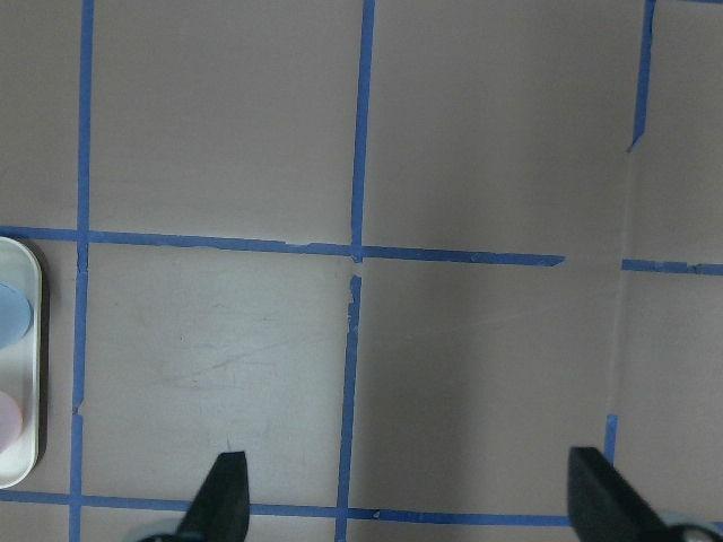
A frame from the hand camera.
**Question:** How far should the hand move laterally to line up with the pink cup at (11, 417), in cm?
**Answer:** left: 31.9

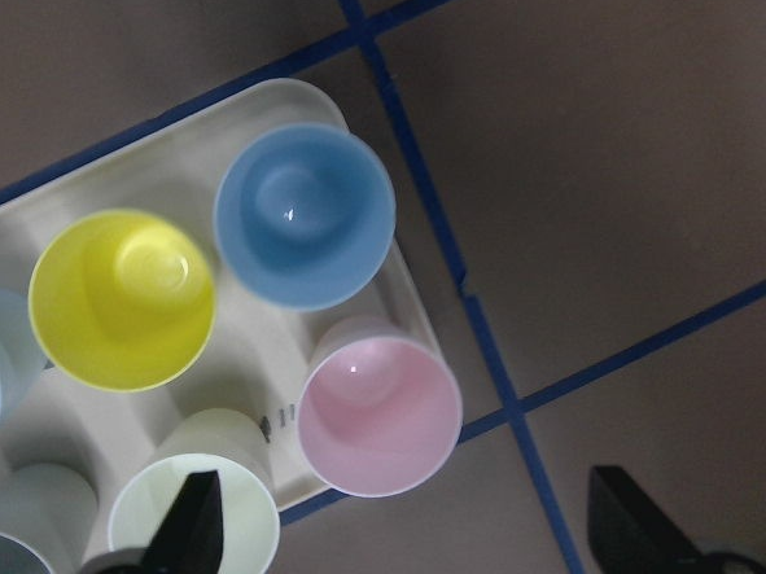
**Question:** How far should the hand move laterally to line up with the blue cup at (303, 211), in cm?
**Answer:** left: 4.2

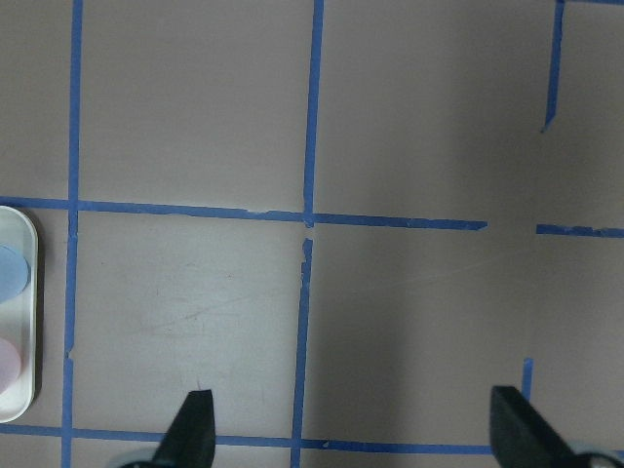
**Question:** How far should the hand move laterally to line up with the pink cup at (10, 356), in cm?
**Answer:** left: 32.1

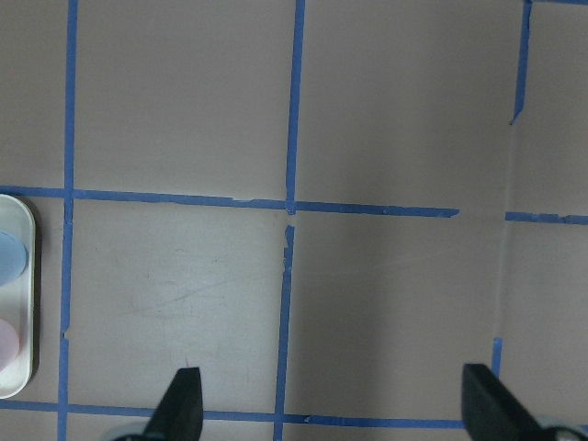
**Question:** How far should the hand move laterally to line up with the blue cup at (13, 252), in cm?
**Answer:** left: 30.9

